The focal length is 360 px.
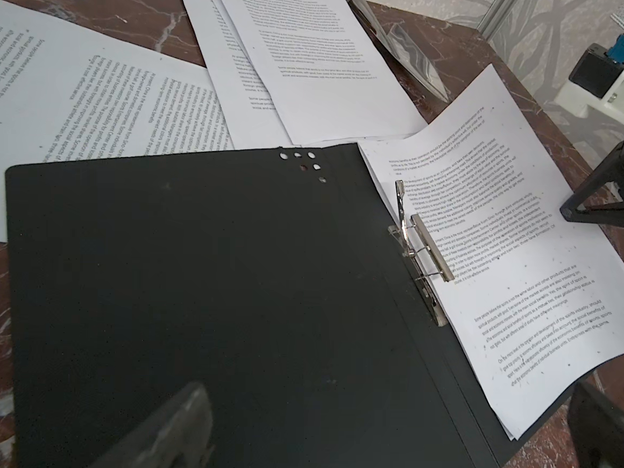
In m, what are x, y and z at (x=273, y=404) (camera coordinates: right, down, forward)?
(-0.021, 0.099, 0.250)

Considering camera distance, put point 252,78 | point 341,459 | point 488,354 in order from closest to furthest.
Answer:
point 341,459 → point 488,354 → point 252,78

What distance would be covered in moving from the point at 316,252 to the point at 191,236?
9.5 cm

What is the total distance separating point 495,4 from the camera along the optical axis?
730 mm

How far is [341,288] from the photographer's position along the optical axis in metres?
0.305

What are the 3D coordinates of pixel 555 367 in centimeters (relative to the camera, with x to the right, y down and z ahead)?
(23.8, 12.4, 32.6)

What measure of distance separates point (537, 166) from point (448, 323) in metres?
0.178

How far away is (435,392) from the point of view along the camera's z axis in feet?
0.926

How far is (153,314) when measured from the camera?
25.9 centimetres

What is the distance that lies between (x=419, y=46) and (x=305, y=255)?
0.475 m

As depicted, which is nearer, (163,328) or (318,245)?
(163,328)

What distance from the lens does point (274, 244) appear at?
0.309 metres

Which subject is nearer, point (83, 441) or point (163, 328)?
point (83, 441)

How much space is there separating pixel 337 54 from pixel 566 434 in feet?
1.575

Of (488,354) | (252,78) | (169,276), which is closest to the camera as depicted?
(169,276)

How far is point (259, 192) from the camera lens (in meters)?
0.328

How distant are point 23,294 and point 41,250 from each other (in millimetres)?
27

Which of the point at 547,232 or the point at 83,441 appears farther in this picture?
the point at 547,232

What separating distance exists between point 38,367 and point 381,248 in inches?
9.31

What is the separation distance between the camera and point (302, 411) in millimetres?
252

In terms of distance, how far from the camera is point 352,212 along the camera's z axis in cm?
34.9

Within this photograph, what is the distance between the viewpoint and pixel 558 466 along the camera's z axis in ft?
0.915

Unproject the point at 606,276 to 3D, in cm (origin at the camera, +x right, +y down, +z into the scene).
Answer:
(29.2, 4.2, 31.4)
